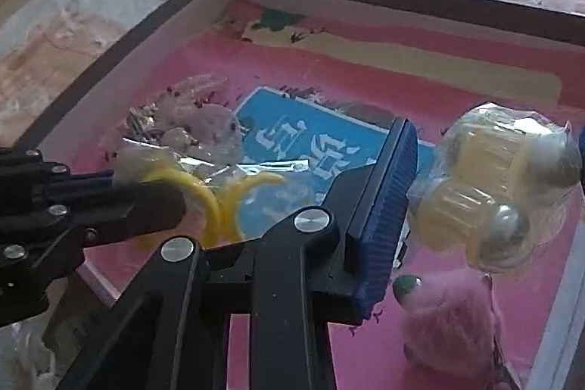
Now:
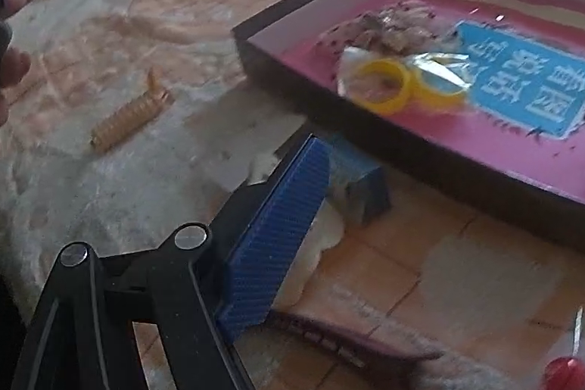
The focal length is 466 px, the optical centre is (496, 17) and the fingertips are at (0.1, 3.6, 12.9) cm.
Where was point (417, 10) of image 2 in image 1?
[187, 96]
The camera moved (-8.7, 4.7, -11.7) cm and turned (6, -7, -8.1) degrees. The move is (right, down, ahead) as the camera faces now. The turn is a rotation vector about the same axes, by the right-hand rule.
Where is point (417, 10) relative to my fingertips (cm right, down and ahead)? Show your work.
Same point in image 1: (187, 96)
Lens distortion: too large to triangulate
Depth by eye ≈ 34.1 cm
Right of the camera = (x − centre x) × depth ÷ focal length = (417 − 496) × 34.1 ÷ 466 = -5.8 cm
Down from the camera = (y − centre y) × depth ÷ focal length = (10 − 17) × 34.1 ÷ 466 = -0.5 cm
Offset = (right, down, depth) − fingertips = (-5.8, -0.5, 34.1) − (0.1, 3.6, 12.9) = (-5.9, -4.1, 21.2) cm
Would the fingertips close on that exact spot? no
